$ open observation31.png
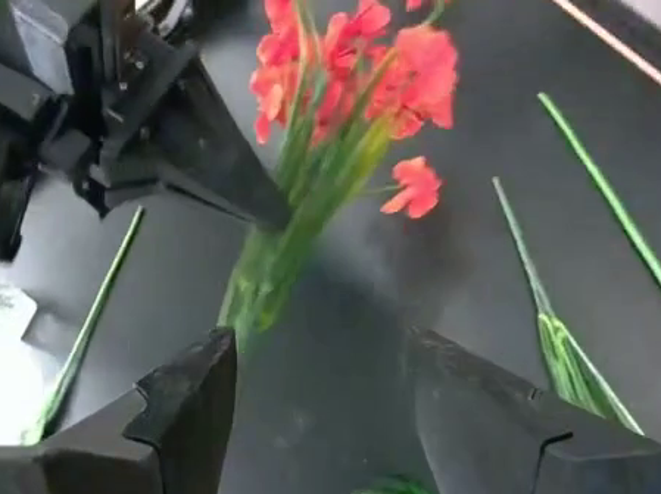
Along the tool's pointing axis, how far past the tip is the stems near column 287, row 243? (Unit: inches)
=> 4.5 in.
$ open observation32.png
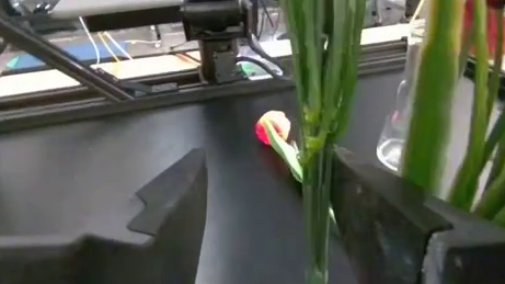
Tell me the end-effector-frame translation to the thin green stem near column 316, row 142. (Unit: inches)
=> Right 0.4 in / up 0.4 in / back 0.3 in.
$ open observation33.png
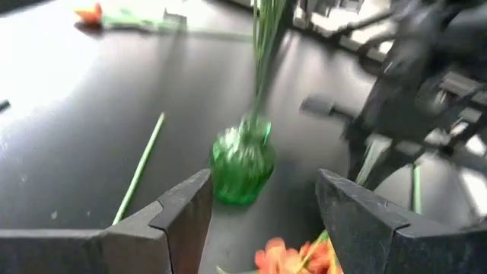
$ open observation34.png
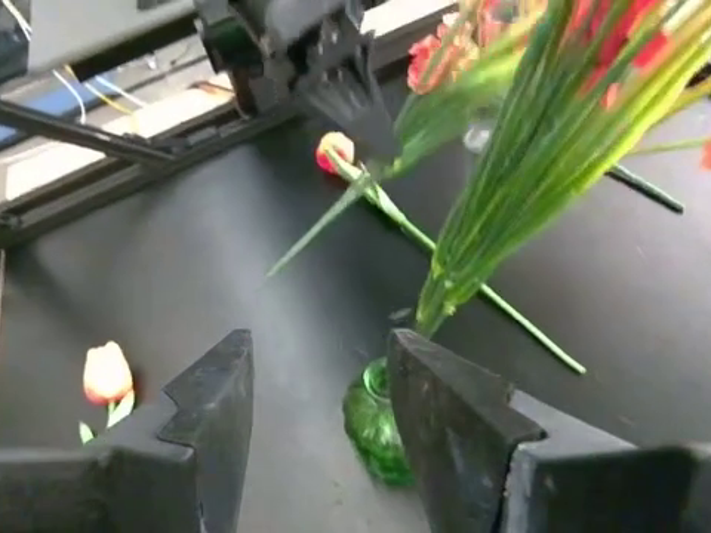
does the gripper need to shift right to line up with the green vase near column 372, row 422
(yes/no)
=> Yes.
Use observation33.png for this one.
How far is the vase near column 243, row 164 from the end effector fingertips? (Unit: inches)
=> 4.3 in.
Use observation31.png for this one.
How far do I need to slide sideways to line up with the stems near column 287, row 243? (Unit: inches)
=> Left 0.3 in.
